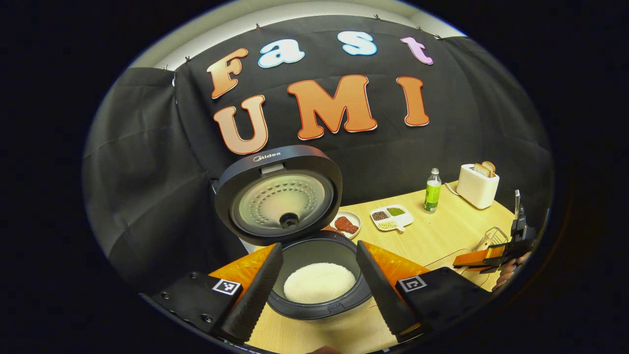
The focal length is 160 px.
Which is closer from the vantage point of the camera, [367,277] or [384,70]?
[367,277]

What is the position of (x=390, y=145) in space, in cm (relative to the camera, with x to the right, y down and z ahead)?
(34.5, -17.4, 63.3)

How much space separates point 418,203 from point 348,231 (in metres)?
0.368

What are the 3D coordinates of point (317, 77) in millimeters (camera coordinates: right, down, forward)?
(16, -495, 542)

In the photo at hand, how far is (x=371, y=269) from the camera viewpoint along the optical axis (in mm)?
94

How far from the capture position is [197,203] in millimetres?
688

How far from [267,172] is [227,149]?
0.689 metres

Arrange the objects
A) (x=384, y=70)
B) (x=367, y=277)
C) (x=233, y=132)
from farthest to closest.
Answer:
1. (x=233, y=132)
2. (x=384, y=70)
3. (x=367, y=277)

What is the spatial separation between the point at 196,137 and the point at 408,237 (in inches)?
45.44

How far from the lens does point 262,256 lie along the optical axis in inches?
4.47

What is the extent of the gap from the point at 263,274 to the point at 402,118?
0.761m

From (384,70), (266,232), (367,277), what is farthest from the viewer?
(384,70)

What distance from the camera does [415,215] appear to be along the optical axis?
0.526m

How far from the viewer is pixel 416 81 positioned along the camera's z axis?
49.1cm

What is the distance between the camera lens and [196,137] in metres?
0.705

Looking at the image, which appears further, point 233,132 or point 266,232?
point 233,132

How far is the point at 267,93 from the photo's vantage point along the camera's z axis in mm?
593

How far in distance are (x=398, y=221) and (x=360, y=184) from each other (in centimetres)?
27.6

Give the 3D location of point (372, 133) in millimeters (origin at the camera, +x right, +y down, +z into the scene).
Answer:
(255, -226, 624)

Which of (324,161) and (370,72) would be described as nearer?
(324,161)

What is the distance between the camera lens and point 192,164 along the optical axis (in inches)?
27.67

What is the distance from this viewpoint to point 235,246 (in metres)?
0.970

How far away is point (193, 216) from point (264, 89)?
0.798m
